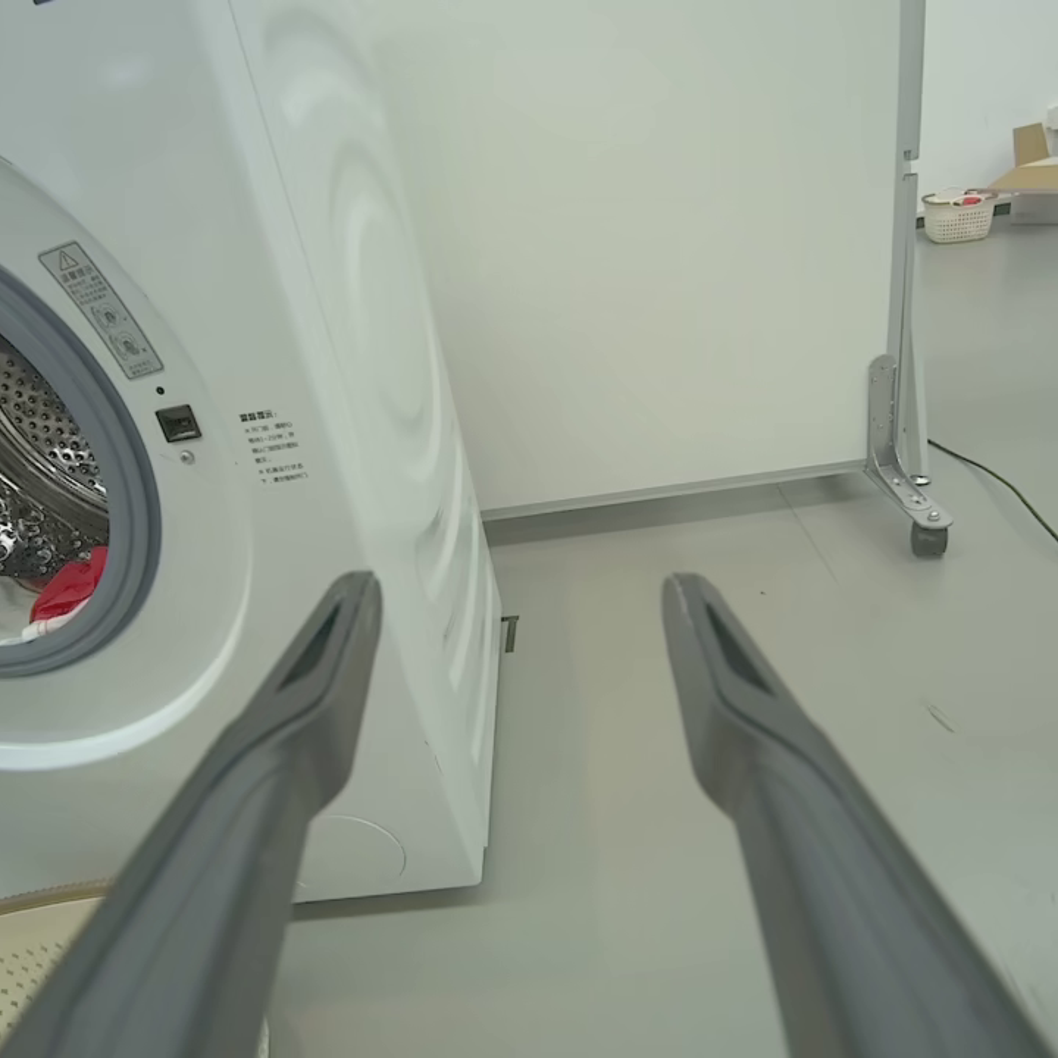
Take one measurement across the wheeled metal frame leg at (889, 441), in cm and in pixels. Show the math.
Real span ≈ 25.4 cm
Opposite edges: (868, 380), (929, 555)
Span in pixels = sqrt((929 - 868)^2 + (555 - 380)^2) = 185 px
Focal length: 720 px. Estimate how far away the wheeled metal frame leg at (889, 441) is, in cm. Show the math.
Distance = focal length * real span / span in pixels = 720 * 25.4 / 185 = 98.9 cm
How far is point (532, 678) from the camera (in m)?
0.91
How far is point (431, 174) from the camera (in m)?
0.84
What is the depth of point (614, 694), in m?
0.85
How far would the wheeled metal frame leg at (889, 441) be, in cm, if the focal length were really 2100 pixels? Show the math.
Distance = focal length * real span / span in pixels = 2100 * 25.4 / 185 = 288.3 cm
